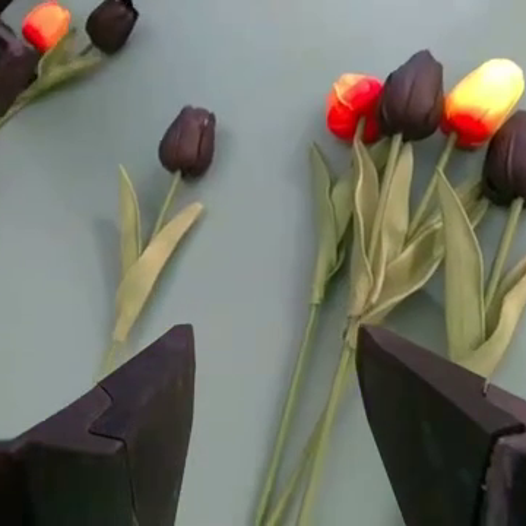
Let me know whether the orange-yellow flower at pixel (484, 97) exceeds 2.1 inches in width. no
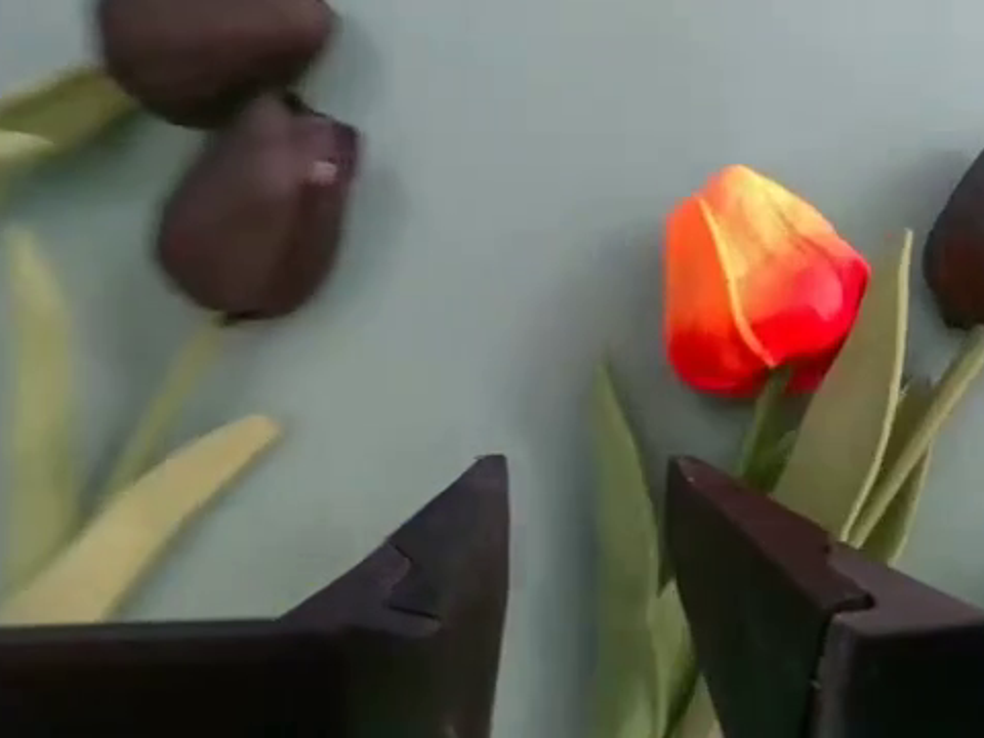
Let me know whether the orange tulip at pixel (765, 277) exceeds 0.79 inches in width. yes
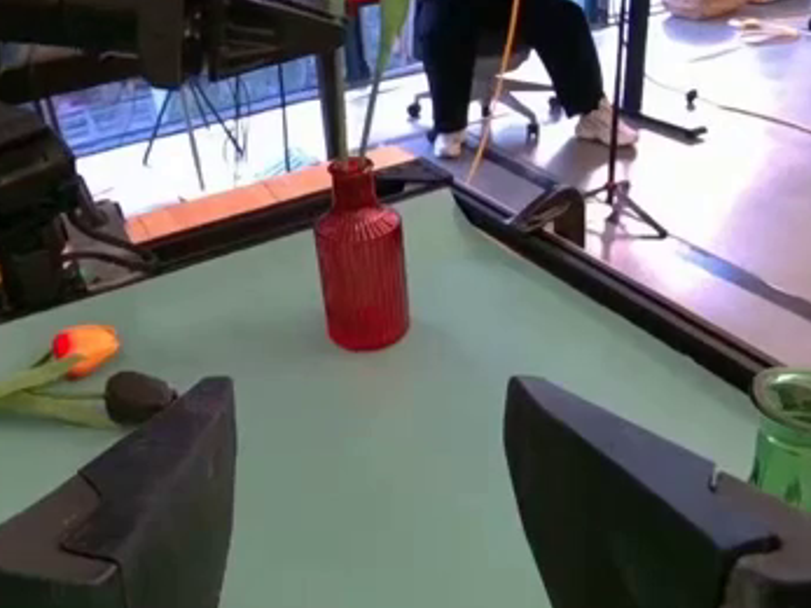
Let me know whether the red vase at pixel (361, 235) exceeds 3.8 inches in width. no
